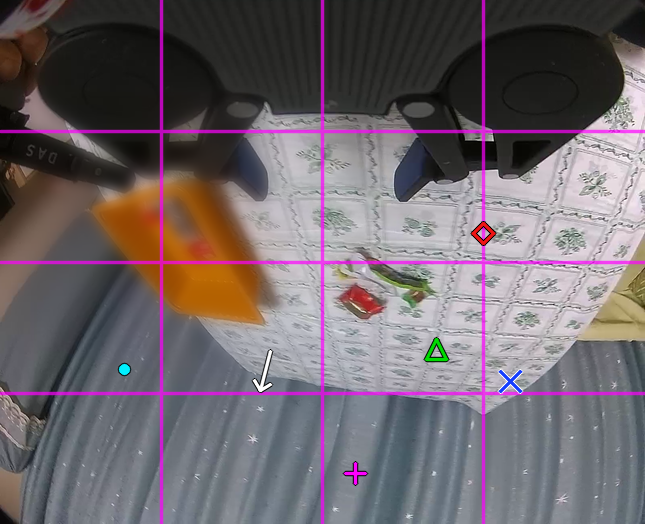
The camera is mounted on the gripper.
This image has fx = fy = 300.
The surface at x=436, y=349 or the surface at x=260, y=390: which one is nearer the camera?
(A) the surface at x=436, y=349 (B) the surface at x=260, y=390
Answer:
A
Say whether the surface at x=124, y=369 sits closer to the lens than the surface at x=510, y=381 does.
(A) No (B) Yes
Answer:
A
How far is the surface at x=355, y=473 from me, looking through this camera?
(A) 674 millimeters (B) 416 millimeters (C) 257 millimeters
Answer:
A
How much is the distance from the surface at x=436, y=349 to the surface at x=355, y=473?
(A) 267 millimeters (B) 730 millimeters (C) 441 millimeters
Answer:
C
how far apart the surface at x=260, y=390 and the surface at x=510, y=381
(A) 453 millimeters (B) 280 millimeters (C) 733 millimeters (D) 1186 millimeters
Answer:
C
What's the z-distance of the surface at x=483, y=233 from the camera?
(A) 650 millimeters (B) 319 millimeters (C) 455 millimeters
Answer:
B
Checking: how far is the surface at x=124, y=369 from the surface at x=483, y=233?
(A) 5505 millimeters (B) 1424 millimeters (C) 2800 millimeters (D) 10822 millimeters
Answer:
B
